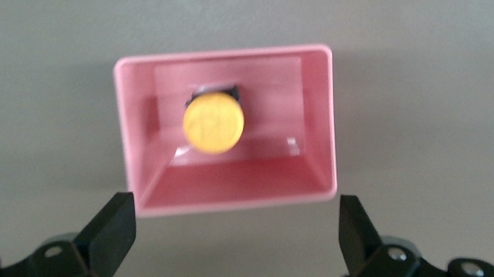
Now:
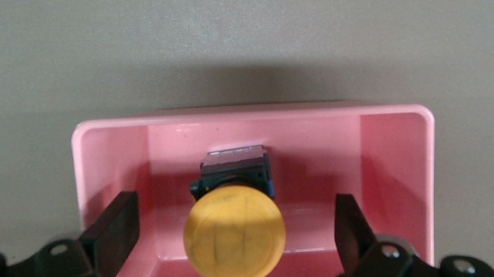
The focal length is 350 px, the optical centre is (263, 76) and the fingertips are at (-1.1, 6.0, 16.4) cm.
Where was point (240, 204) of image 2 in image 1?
[215, 102]
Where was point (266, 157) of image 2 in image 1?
[236, 87]
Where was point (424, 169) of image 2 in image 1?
[327, 86]
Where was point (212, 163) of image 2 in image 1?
[200, 92]
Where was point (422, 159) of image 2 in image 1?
[326, 80]
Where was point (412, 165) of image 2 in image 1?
[322, 85]
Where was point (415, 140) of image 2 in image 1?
[322, 68]
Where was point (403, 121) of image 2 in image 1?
[317, 57]
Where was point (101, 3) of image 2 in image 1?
out of view
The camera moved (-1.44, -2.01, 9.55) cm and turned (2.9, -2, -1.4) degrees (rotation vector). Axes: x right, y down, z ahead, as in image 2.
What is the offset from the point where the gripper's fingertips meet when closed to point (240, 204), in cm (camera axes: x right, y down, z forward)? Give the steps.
Same point in image 1: (215, 102)
Lens distortion: small
Corrected for the turn = (215, 102) rotated by (-2.9, 2, 1.4) degrees = (226, 119)
Shift in y = 119 − 204 = -85 px
Pixels from centre = 119 − 76 = 43 px
Depth = (focal length × move down − pixels from centre × move ahead) ÷ shift = (350 × (-2.01) − 43 × 9.55) ÷ (-85) = (-703.5 − 410.65) ÷ (-85) = -1114.15 ÷ (-85) = 13.1 cm
Right of the camera = (x − centre x) × depth ÷ focal length = (240 − 263) × 13.1 ÷ 350 = -0.9 cm
Down from the camera = (y − centre y) × depth ÷ focal length = (204 − 76) × 13.1 ÷ 350 = 4.8 cm
From the fingertips = (right, down, depth) − fingertips = (-0.9, 4.8, 13.1) − (-1.1, 6.0, 16.4) = (0.2, -1.2, -3.3) cm
Is that point where the fingertips would close? maybe
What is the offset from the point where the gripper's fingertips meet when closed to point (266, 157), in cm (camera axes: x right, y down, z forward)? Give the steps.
Same point in image 1: (236, 87)
Lens distortion: small
Corrected for the turn = (236, 87) rotated by (-2.9, 2, 1.4) degrees = (248, 104)
Shift in y = 104 − 157 = -53 px
Pixels from centre = 104 − 76 = 28 px
Depth = (focal length × move down − pixels from centre × move ahead) ÷ shift = (350 × (-2.01) − 28 × 9.55) ÷ (-53) = (-703.5 − 267.4) ÷ (-53) = -970.9 ÷ (-53) = 18.3 cm
Right of the camera = (x − centre x) × depth ÷ focal length = (266 − 263) × 18.3 ÷ 350 = 0.2 cm
Down from the camera = (y − centre y) × depth ÷ focal length = (157 − 76) × 18.3 ÷ 350 = 4.2 cm
From the fingertips = (right, down, depth) − fingertips = (0.2, 4.2, 18.3) − (-1.1, 6.0, 16.4) = (1.3, -1.8, 1.9) cm
Is that point where the fingertips would close? no
